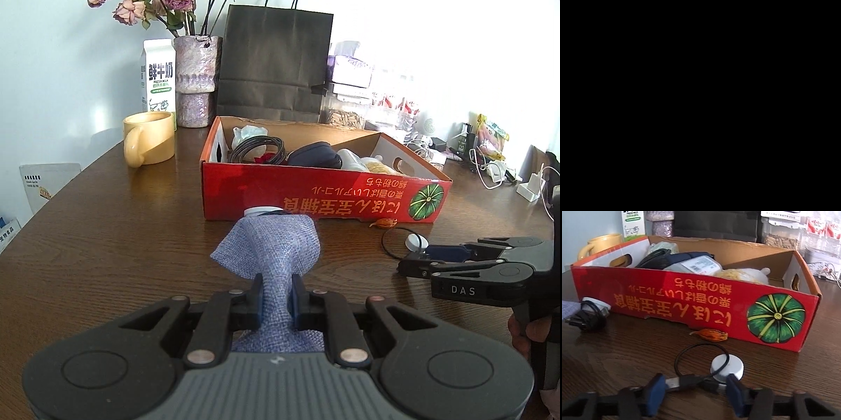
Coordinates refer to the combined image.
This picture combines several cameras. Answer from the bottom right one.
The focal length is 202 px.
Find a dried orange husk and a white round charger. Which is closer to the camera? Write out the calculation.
Dried orange husk: pixel (711, 335), depth ≈ 21.5 cm
White round charger: pixel (728, 365), depth ≈ 17.7 cm
Depths: 17.7 < 21.5
Closer to the camera: white round charger
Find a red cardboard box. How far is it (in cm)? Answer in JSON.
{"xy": [668, 299], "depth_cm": 22.1}
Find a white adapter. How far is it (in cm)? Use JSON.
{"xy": [602, 304], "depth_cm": 23.1}
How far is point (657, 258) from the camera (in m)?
0.230
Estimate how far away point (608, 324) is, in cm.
24.6
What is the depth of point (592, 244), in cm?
40.8
